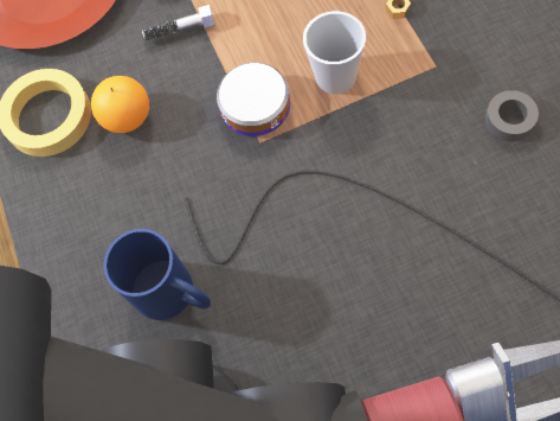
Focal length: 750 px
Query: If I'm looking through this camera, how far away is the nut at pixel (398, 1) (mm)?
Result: 932
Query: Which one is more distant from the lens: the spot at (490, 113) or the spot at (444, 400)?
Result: spot at (490, 113)
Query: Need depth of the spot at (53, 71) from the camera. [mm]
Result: 920
